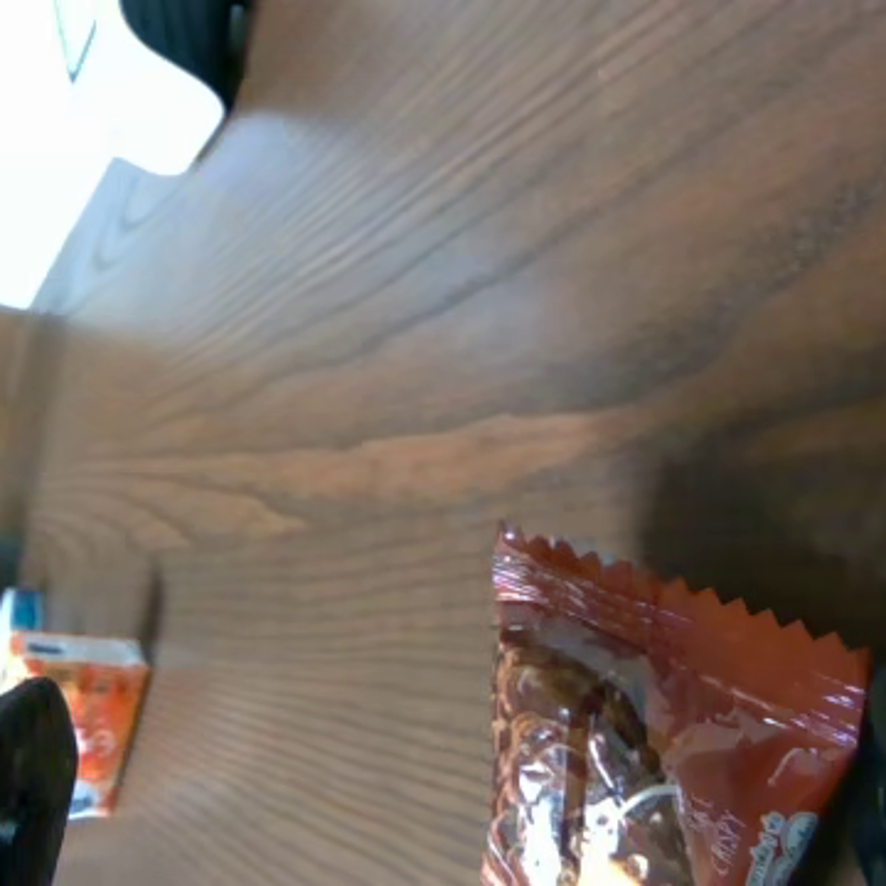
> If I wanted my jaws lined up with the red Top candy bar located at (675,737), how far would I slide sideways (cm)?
It's 2.9 centimetres to the right.
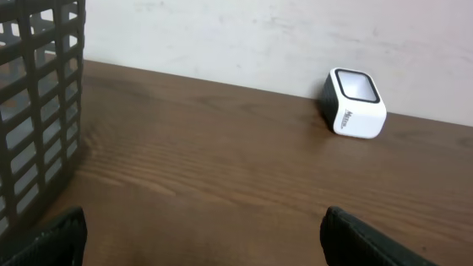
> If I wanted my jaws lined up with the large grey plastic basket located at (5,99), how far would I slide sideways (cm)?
It's 12.0 centimetres to the left.
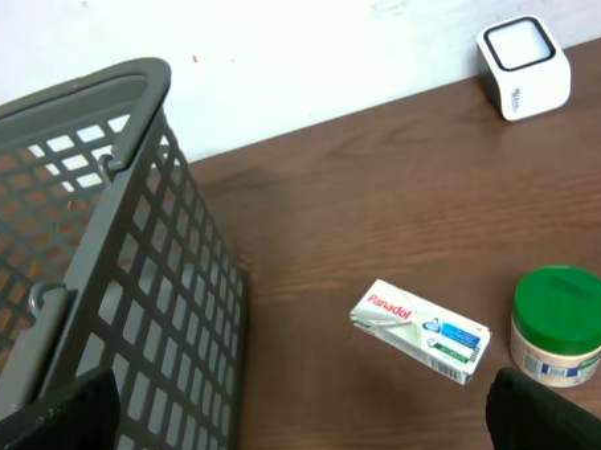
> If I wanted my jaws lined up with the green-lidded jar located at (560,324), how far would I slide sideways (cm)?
It's 18.2 centimetres to the right.
